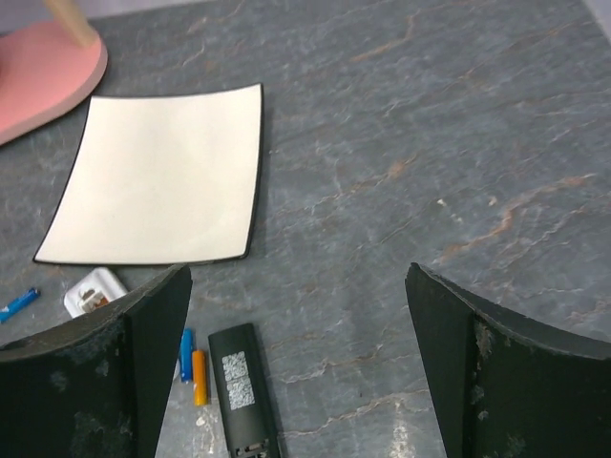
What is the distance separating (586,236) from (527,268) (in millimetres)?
64

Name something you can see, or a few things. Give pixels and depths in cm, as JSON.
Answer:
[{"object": "black remote", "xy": [246, 386], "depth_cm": 29.1}]

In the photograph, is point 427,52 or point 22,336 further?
point 427,52

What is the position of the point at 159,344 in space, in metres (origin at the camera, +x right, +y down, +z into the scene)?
(-0.045, 0.036, 0.116)

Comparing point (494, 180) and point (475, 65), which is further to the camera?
point (475, 65)

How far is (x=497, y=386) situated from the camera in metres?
0.079

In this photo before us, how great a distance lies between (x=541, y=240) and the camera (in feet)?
1.086

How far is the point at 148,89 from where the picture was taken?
1.549 feet

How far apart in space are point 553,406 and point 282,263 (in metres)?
0.294

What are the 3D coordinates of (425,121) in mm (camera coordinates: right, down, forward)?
(131, -117, 401)

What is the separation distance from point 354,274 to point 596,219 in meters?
0.224

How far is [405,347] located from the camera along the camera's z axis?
0.305m

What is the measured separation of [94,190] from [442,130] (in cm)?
37.6

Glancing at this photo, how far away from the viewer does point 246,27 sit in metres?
0.504

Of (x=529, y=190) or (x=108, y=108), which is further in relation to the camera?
(x=108, y=108)

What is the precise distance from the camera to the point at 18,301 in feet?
1.154

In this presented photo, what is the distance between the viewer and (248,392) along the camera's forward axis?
289mm

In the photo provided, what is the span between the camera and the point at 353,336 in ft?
1.028
